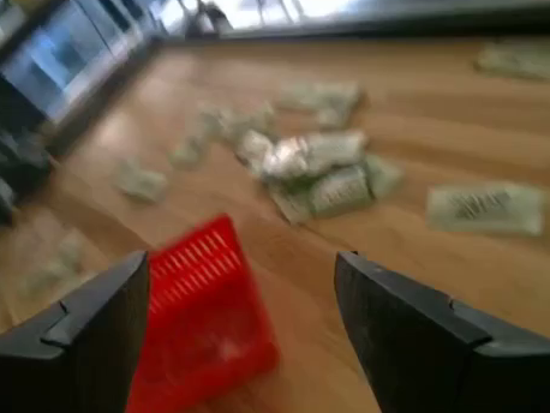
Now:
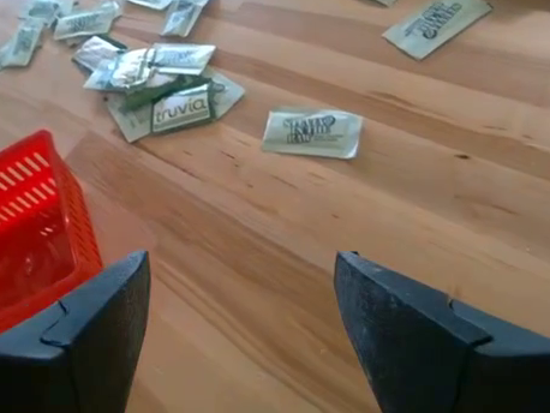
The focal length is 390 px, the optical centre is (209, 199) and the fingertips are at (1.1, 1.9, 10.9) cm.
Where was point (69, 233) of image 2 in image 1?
[242, 306]
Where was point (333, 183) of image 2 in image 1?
[516, 259]
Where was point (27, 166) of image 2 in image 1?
[207, 243]
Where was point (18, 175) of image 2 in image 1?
[200, 252]
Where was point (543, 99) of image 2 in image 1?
out of view
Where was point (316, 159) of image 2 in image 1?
[492, 235]
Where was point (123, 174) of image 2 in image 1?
[287, 253]
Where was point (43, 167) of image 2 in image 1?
[220, 245]
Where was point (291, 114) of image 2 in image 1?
[456, 192]
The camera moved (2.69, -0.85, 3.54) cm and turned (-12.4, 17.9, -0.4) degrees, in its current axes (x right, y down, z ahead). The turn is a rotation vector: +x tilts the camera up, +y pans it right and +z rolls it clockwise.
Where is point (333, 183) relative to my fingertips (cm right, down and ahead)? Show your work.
Match in image 1: (516, 259)
Lens distortion: small, but there's too little parallax to triangulate reliably
Depth by eye ≈ 24.1 cm
Right of the camera = (x - centre x) · depth / focal length = (333 - 209) · 24.1 / 390 = 7.7 cm
Down from the camera = (y - centre y) · depth / focal length = (183 - 199) · 24.1 / 390 = -1.0 cm
Offset = (right, down, depth) - fingertips = (7.7, -1.0, 24.1) - (1.1, 1.9, 10.9) = (6.6, -2.9, 13.2) cm
Would the fingertips close on that exact spot? no
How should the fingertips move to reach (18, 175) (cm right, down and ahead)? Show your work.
Match in image 1: (200, 252)
Lens distortion: small
With the camera's turn undone = (200, 252) rotated by (12.4, -17.9, 0.4) degrees = (73, 167)
Disparity in x = 73 - 18 = 55 px
Pixels from centre = 73 - 209 = -136 px
Depth = (focal length · move right - pixels from centre · move ahead) / disparity = (390 · 2.69 - (-136) · 3.54) / 55 = (1049.1 - (-481.44)) / 55 = 1530.54 / 55 = 27.8 cm
Right of the camera = (x - centre x) · depth / focal length = (18 - 209) · 27.8 / 390 = -13.6 cm
Down from the camera = (y - centre y) · depth / focal length = (175 - 199) · 27.8 / 390 = -1.7 cm
Offset = (right, down, depth) - fingertips = (-13.6, -1.7, 27.8) - (1.1, 1.9, 10.9) = (-14.7, -3.6, 16.9) cm
Would the fingertips close on that exact spot? no
